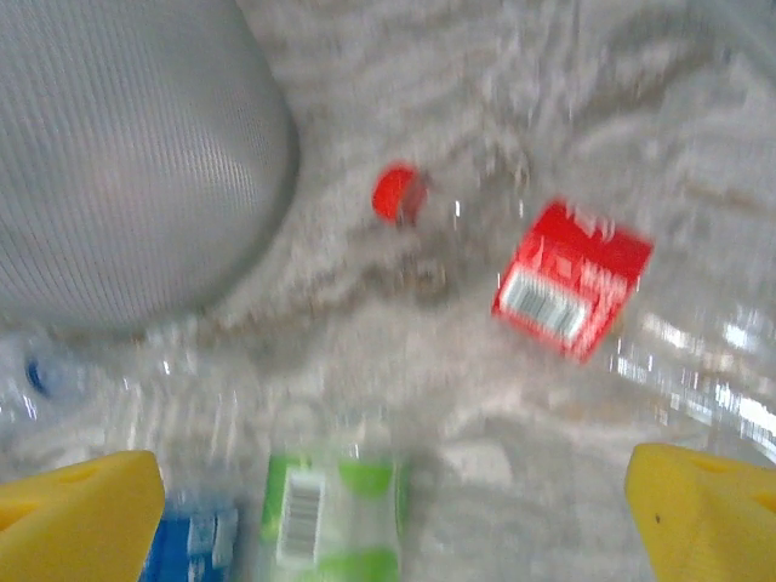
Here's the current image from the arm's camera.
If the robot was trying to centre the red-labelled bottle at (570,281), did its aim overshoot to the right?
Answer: no
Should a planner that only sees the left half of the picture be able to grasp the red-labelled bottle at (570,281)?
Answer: no
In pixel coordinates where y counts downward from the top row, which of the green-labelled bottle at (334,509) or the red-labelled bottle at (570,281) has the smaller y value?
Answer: the red-labelled bottle
